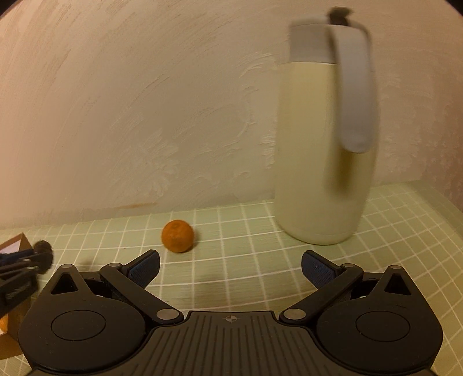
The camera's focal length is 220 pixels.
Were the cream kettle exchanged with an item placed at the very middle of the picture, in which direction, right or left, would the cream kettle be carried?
left
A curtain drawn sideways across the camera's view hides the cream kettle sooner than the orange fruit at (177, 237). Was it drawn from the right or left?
right
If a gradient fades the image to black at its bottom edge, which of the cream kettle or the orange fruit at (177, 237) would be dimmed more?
the orange fruit
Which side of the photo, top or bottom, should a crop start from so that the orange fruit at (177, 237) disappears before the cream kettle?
bottom
